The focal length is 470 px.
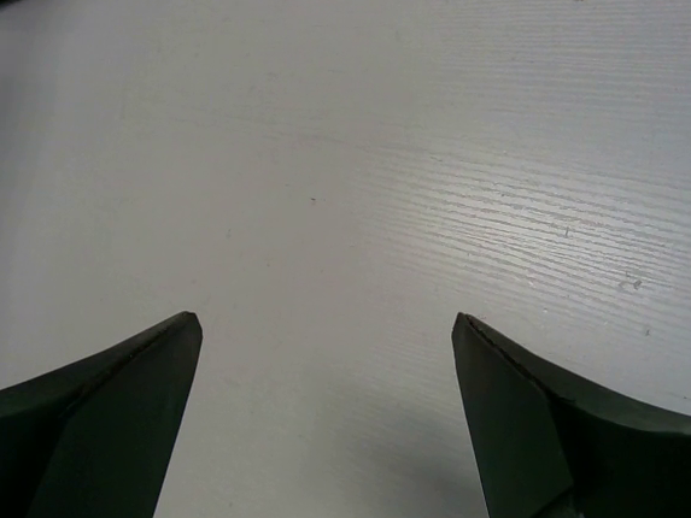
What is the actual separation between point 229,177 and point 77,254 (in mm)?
168

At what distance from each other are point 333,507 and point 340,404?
6.0 centimetres

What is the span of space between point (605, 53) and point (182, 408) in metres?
0.258

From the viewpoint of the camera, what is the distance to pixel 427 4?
29.1 cm

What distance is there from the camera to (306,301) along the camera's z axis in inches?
11.77

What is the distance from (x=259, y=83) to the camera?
1.113ft

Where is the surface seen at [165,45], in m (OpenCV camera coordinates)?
(-0.147, -0.174, 0.387)

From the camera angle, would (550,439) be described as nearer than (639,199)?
Yes

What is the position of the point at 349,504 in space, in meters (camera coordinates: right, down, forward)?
(0.002, 0.143, 0.269)

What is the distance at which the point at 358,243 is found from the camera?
289mm

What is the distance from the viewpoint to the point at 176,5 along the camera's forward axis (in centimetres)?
38.9

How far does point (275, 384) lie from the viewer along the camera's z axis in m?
0.301

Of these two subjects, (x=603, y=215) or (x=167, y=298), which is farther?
(x=167, y=298)

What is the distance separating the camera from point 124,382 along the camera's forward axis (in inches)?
3.90

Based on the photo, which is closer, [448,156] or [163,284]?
[448,156]

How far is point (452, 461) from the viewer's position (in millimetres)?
248

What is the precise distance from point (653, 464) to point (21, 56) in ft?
1.982

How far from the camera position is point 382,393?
26.9 centimetres

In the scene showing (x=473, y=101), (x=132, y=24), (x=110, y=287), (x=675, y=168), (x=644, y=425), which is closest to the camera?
(x=644, y=425)

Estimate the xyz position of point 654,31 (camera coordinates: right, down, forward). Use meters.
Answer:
(0.153, -0.112, 0.235)

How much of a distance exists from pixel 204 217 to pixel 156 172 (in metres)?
0.066

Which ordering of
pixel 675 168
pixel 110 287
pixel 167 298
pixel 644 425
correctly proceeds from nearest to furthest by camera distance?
pixel 644 425, pixel 675 168, pixel 167 298, pixel 110 287

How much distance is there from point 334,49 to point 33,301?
342 mm
